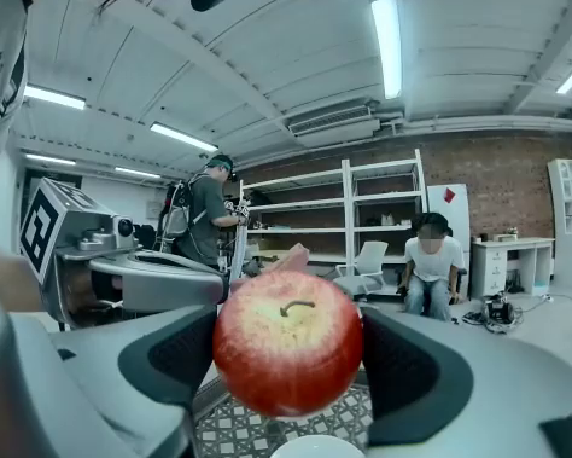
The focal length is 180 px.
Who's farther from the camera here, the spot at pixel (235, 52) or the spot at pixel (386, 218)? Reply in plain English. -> The spot at pixel (386, 218) is further.
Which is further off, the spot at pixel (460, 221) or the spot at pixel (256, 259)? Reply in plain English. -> That's the spot at pixel (256, 259).
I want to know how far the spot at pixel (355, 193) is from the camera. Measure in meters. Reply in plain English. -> Approximately 2.48 m.
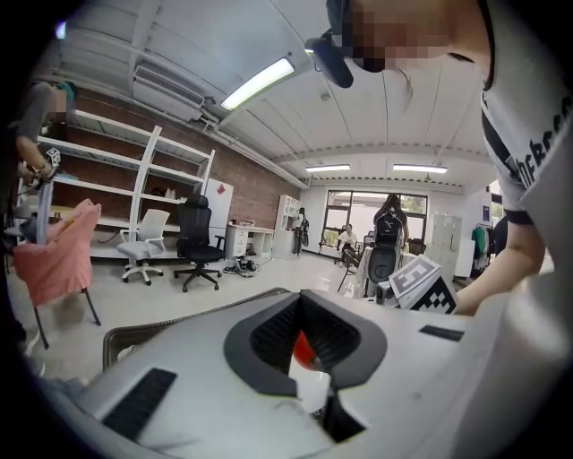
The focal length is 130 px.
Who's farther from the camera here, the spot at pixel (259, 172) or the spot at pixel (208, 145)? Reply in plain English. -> The spot at pixel (259, 172) is further.
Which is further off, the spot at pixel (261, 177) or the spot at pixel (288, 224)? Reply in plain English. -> That's the spot at pixel (288, 224).
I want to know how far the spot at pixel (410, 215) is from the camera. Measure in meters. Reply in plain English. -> Approximately 3.14 m.
